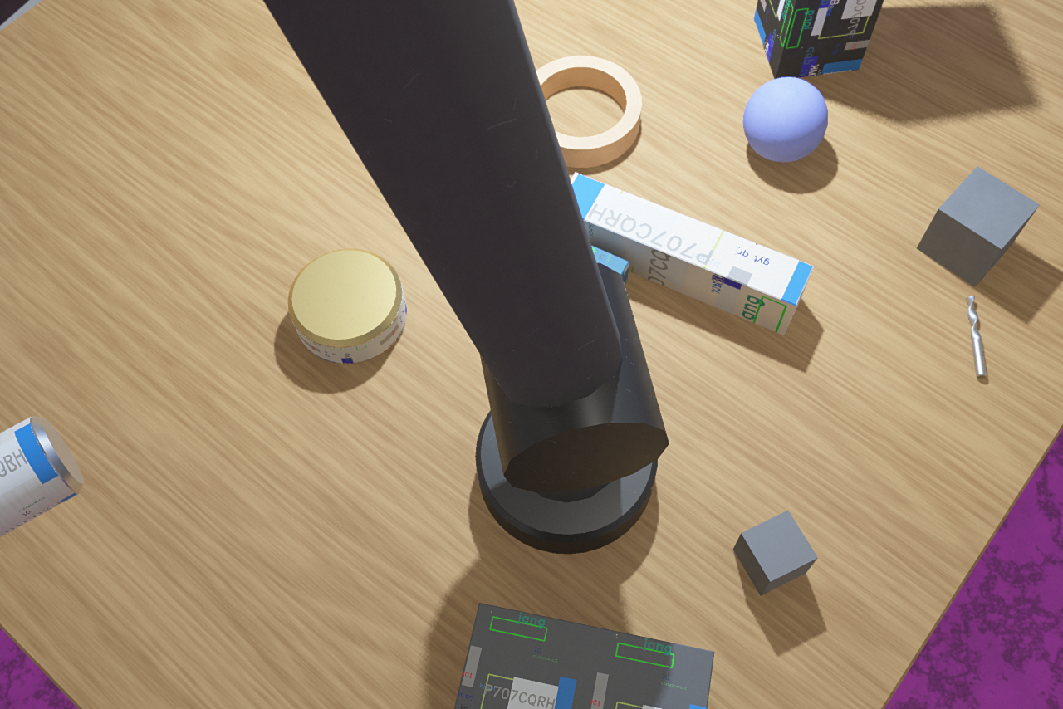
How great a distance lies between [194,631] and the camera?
0.69m

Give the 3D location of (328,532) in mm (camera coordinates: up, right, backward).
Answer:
(-123, -140, -714)

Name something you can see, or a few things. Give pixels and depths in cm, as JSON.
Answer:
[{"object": "box", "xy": [693, 256], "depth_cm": 75.8}, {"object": "cube", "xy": [774, 552], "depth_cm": 66.4}]

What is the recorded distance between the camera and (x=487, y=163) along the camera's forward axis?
1.176 feet

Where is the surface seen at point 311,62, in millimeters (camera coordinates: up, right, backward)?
(90, -67, -317)

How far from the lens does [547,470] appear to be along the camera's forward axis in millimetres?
581

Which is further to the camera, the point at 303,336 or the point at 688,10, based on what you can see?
the point at 688,10

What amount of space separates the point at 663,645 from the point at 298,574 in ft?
0.85

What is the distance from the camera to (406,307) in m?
0.79

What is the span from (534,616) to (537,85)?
33.7 centimetres

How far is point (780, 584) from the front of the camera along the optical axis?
2.247ft

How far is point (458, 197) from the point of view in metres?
0.37

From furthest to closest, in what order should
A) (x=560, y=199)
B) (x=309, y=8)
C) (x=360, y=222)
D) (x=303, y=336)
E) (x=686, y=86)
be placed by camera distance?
1. (x=686, y=86)
2. (x=360, y=222)
3. (x=303, y=336)
4. (x=560, y=199)
5. (x=309, y=8)

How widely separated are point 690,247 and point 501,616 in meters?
0.31

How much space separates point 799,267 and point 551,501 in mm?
252

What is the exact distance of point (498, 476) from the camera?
693mm

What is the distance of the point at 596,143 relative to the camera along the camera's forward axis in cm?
83.6

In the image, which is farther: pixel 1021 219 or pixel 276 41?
pixel 276 41
